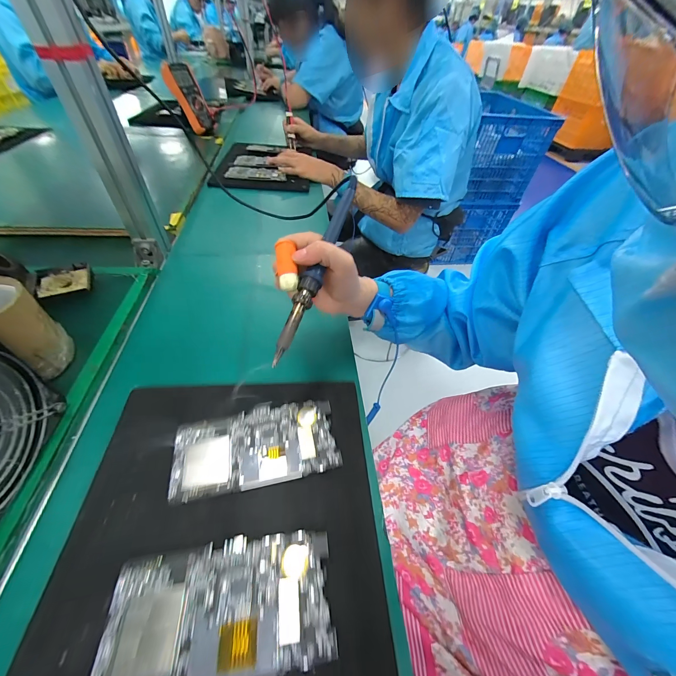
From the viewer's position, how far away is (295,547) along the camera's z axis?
0.752ft

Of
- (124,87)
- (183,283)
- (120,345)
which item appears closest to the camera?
(120,345)

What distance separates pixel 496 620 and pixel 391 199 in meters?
0.786

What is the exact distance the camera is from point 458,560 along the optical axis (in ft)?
1.007

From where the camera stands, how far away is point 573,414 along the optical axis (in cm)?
21.7

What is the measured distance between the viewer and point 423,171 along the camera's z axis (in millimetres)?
654

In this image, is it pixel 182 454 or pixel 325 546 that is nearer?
pixel 325 546

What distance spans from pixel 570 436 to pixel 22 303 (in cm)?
49.3

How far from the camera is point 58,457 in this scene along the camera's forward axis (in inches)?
10.80

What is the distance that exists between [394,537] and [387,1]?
0.907 meters

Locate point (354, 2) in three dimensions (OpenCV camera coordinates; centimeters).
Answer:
(3.0, -63.1, 54.1)

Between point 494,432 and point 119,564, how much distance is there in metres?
0.385

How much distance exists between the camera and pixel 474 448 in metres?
0.361

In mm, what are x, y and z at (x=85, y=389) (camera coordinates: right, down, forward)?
(-276, 56, 314)

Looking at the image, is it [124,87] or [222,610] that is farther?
[124,87]

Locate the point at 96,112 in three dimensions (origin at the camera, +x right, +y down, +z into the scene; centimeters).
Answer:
(-29.4, -27.4, 35.1)

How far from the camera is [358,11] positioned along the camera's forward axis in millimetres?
551

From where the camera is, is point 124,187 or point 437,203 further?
point 437,203

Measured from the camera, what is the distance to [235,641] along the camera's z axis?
19.3 centimetres

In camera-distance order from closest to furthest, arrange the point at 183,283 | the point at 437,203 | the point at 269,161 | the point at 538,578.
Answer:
the point at 538,578
the point at 183,283
the point at 437,203
the point at 269,161

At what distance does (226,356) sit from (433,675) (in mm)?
500

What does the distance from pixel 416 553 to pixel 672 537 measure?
0.796ft

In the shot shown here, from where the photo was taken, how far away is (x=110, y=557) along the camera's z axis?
0.223m
